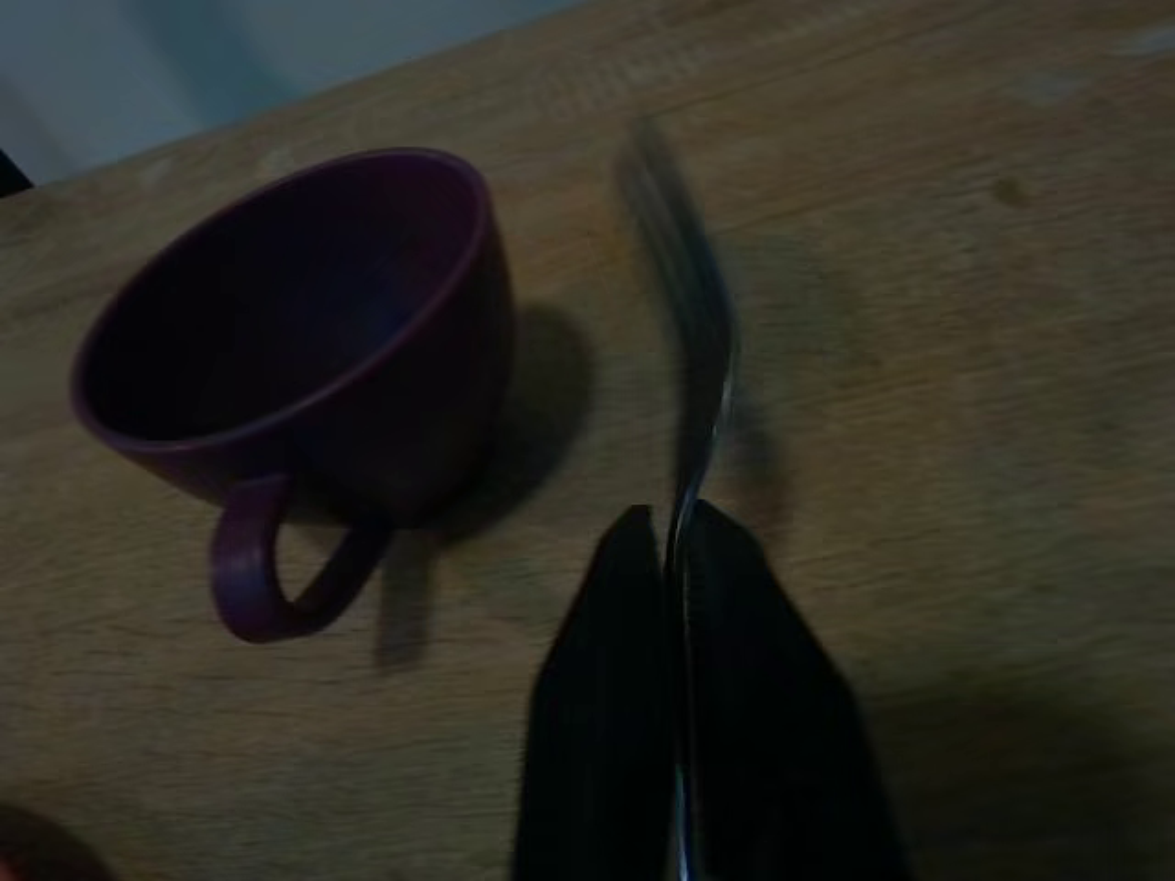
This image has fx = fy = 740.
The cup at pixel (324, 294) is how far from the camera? 207 mm
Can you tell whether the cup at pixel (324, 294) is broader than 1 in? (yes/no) Yes
